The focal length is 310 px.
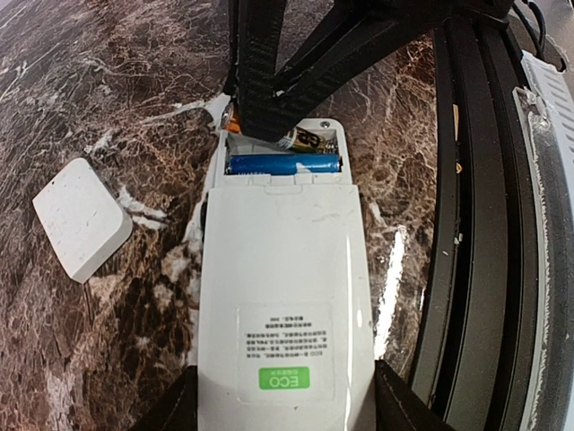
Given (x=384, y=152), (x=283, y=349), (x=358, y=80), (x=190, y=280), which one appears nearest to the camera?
(x=283, y=349)

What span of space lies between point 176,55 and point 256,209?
0.14 metres

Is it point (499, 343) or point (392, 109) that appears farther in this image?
point (392, 109)

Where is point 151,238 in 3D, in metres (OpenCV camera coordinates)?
(-0.053, 0.009, 0.120)

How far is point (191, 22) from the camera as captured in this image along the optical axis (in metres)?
0.19

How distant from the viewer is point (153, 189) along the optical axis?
0.13 m

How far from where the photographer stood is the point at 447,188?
125 millimetres

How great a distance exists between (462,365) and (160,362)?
11.4 centimetres

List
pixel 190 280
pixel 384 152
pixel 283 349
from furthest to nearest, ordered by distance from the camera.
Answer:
pixel 384 152
pixel 190 280
pixel 283 349

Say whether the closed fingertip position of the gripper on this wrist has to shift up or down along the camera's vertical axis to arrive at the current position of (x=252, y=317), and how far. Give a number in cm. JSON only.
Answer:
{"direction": "up", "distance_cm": 2.4}

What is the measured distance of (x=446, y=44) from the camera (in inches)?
6.86

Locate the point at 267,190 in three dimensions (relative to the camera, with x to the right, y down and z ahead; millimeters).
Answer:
(-4, -9, 108)

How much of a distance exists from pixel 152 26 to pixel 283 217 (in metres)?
0.20

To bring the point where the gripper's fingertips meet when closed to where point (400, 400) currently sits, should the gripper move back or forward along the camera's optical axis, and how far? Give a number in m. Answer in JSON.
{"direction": "back", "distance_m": 0.026}

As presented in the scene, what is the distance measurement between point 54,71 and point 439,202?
28.0 cm

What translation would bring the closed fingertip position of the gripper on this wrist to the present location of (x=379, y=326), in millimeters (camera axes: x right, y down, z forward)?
(34, -14, 11)

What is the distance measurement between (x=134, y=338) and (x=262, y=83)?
0.10 metres

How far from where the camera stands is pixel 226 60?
166 mm

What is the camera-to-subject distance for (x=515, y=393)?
3.36 inches

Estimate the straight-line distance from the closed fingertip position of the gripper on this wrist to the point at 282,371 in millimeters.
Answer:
13

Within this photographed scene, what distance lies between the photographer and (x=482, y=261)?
110 millimetres

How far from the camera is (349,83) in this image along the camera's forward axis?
15.3 centimetres

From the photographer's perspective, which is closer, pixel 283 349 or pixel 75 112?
pixel 283 349

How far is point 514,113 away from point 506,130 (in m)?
0.02

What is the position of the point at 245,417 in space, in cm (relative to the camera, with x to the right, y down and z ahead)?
(-1.0, 5.9, 7.7)

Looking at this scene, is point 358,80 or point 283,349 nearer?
point 283,349

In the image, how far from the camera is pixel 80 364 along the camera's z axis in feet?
0.32
